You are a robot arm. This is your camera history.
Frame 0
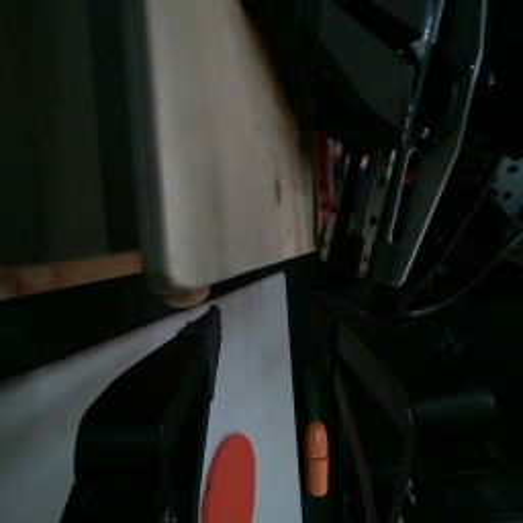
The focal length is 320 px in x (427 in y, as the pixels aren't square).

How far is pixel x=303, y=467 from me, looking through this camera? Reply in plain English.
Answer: The camera's distance to pixel x=303, y=467 comes out to 405mm.
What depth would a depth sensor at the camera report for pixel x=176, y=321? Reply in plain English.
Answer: The range from the camera to pixel x=176, y=321 is 234mm.
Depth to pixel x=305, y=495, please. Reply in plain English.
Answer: In this image, the depth of pixel x=305, y=495 is roughly 412mm.
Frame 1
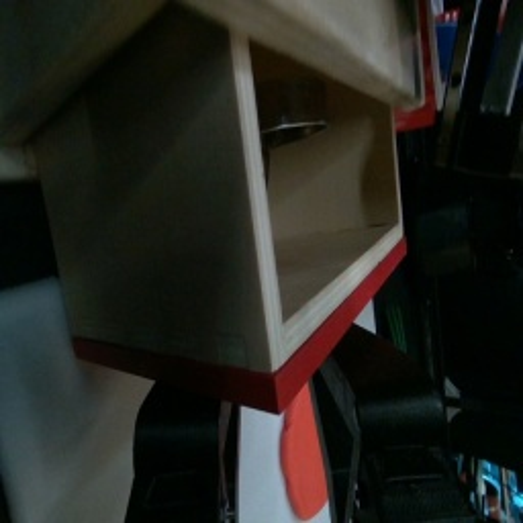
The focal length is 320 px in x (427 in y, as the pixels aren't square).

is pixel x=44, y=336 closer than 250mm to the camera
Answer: yes
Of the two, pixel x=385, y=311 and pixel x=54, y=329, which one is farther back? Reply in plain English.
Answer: Ranking pixel x=385, y=311 and pixel x=54, y=329 by depth, the farther comes out as pixel x=385, y=311.
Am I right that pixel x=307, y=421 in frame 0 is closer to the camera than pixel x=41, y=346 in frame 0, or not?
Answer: no
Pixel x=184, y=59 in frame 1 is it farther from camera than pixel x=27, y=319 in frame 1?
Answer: no
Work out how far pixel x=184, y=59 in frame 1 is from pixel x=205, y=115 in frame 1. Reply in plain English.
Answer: Measured point to point, pixel x=184, y=59 in frame 1 and pixel x=205, y=115 in frame 1 are 10mm apart.
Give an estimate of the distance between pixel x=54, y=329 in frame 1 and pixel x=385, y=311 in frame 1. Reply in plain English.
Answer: Pixel x=54, y=329 in frame 1 and pixel x=385, y=311 in frame 1 are 352mm apart.
